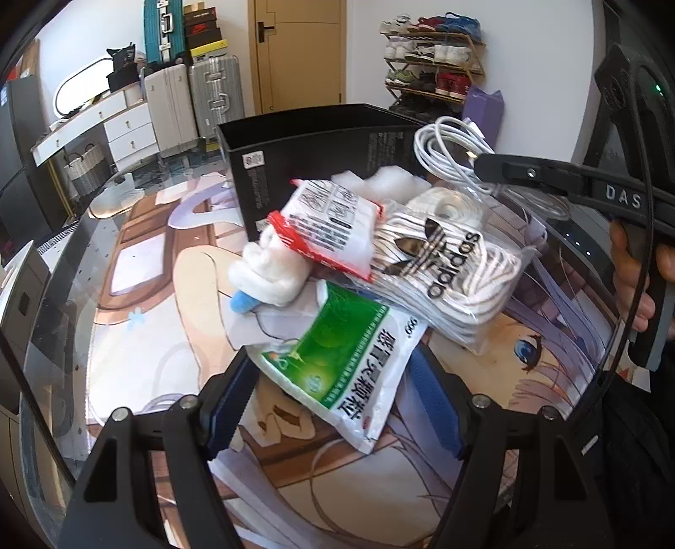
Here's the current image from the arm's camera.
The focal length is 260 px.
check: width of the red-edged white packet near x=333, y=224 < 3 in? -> Yes.
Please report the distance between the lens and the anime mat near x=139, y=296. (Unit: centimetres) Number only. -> 15.1
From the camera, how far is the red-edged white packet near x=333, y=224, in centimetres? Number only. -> 12.6
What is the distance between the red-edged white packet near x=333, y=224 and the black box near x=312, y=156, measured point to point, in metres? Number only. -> 0.070
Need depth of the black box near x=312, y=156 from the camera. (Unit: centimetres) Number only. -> 16.3
